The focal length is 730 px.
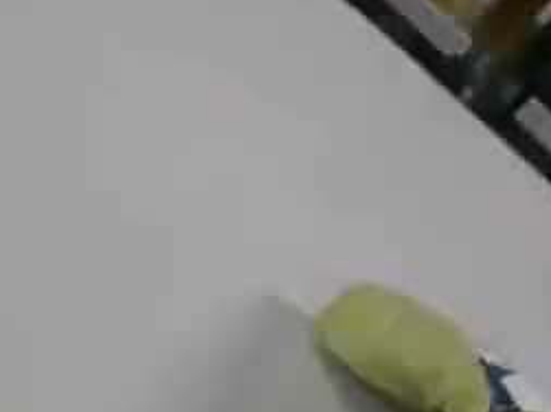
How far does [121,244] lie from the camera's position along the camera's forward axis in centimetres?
23.1

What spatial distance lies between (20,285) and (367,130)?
0.807 feet

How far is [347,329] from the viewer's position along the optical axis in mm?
260

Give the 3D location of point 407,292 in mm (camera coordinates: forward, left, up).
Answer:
(315, -58, -38)

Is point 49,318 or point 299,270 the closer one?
point 49,318

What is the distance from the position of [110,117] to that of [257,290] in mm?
79

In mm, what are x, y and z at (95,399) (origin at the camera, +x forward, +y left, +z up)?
(188, 44, -48)

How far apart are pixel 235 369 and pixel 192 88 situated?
138 millimetres

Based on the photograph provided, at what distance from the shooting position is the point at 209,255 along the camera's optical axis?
0.826 ft

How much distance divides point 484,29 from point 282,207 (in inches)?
32.05

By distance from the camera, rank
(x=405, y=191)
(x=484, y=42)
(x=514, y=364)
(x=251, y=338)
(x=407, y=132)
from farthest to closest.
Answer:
(x=484, y=42) → (x=407, y=132) → (x=405, y=191) → (x=514, y=364) → (x=251, y=338)

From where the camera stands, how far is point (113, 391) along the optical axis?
193 millimetres

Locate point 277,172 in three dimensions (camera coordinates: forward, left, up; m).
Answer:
(0.316, -0.002, 0.014)

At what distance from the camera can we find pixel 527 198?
20.56 inches

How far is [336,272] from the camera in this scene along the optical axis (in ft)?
0.957

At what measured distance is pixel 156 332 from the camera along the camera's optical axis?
21.5 cm

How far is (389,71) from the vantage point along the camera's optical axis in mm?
496

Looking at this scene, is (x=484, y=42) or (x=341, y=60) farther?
(x=484, y=42)

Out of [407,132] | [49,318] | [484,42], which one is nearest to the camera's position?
[49,318]

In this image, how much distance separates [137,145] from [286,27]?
0.187 m

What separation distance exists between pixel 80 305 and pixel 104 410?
0.031 metres

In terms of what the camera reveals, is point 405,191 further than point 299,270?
Yes

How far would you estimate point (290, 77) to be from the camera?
388 mm
